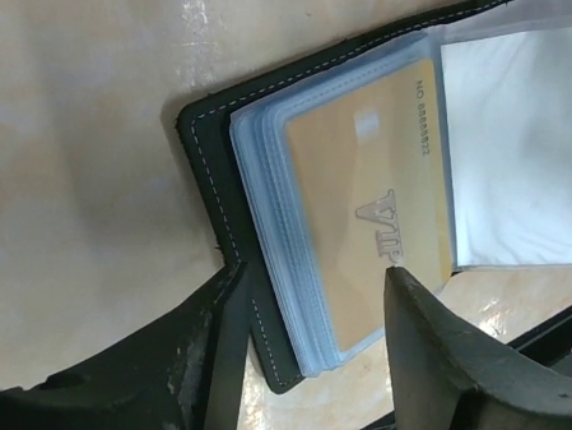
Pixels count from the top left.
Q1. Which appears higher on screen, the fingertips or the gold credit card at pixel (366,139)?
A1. The gold credit card at pixel (366,139).

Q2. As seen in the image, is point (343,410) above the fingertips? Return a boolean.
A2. False.

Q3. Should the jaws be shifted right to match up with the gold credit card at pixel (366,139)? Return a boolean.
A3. True

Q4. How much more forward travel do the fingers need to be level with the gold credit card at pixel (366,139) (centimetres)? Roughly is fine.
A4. 4 cm.

